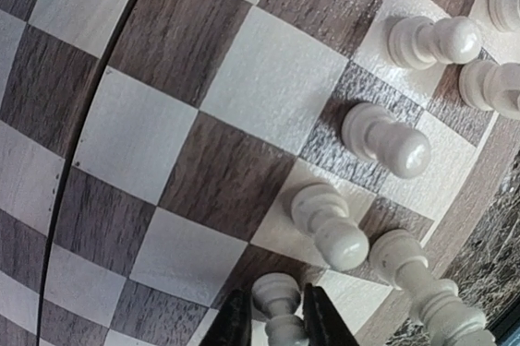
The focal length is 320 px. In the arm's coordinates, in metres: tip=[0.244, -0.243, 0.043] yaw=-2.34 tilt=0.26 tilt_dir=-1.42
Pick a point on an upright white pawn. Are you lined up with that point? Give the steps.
Upright white pawn: at (276, 303)
Spot straight below the gripper: (277, 300)
Gap right in the image ~ 0.000 m
Gap up in the image ~ 0.003 m
Image right, in the arm's axes = (cos(yaw), sin(yaw)) = (cos(-2.34), sin(-2.34)) = (-0.696, -0.718)
Image up, in the arm's axes = (-sin(yaw), cos(yaw)) = (0.718, -0.696)
Move = gap right * image right + gap up * image up = 0.000 * (-0.696, -0.718) + 0.003 * (0.718, -0.696) = (0.002, -0.002) m
New position = tip + move = (0.244, -0.243) + (0.002, -0.002) = (0.246, -0.245) m
Length of the move = sqrt(0.002**2 + (-0.002)**2) = 0.003 m
Lined up (within 0.02 m)? 0.003 < 0.02, so yes
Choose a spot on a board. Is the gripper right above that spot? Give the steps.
Board: at (260, 76)
Spot straight below the gripper: (277, 300)
Gap right in the image ~ -0.002 m
Gap up in the image ~ 0.069 m
Image right, in the arm's axes = (cos(yaw), sin(yaw)) = (cos(-2.34), sin(-2.34)) = (-0.696, -0.718)
Image up, in the arm's axes = (-sin(yaw), cos(yaw)) = (0.718, -0.696)
Move = gap right * image right + gap up * image up = -0.002 * (-0.696, -0.718) + 0.069 * (0.718, -0.696) = (0.051, -0.047) m
New position = tip + move = (0.244, -0.243) + (0.051, -0.047) = (0.295, -0.290) m
Length of the move = sqrt(0.051**2 + (-0.047)**2) = 0.069 m
Lined up (within 0.02 m)? 0.069 >= 0.02, so no
